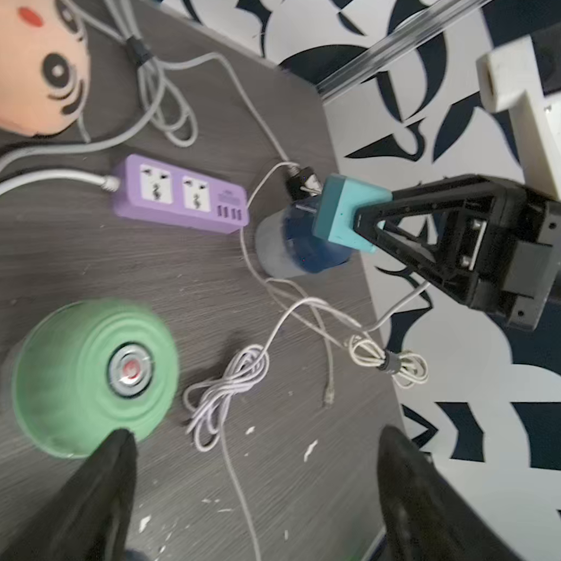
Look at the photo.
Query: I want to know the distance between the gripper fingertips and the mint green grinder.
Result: 12.8 centimeters
